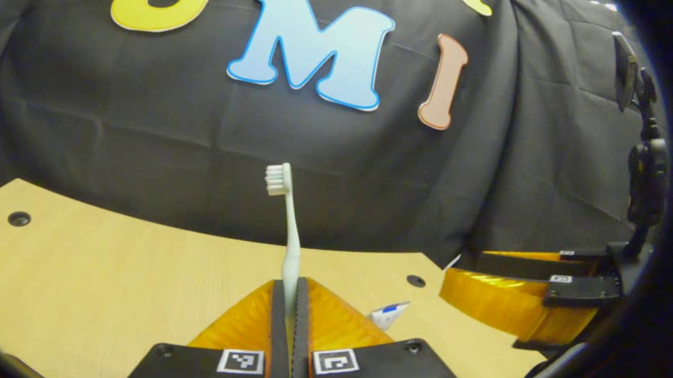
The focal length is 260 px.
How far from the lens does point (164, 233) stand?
467mm

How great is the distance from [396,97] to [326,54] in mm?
248

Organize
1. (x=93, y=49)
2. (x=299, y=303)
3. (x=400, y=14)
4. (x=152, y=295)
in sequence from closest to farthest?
1. (x=299, y=303)
2. (x=152, y=295)
3. (x=93, y=49)
4. (x=400, y=14)

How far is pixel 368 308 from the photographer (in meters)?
0.48

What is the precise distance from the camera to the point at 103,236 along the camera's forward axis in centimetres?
34.2

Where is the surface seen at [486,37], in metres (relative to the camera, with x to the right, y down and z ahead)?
(0.672, -0.667, 0.746)

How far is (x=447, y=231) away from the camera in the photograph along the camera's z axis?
970 millimetres

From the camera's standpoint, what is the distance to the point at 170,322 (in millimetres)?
257

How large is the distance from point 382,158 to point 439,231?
17.78 inches

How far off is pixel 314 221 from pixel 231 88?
47.9cm

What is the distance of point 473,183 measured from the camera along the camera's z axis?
3.063ft

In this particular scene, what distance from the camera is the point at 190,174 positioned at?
0.58 m

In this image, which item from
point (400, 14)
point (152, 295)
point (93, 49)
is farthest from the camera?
point (400, 14)

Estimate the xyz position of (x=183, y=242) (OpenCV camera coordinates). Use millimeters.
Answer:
(-322, 141, 474)

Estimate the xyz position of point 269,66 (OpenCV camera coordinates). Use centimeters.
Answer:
(-15.9, -35.0, 56.2)

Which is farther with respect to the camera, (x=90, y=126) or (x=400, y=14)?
(x=400, y=14)

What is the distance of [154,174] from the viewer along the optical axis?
0.54m

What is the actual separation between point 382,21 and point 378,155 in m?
0.47

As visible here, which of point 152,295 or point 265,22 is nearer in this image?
point 152,295

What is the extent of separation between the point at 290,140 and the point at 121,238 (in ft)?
1.59

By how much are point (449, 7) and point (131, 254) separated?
4.118 feet

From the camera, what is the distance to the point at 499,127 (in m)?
0.89
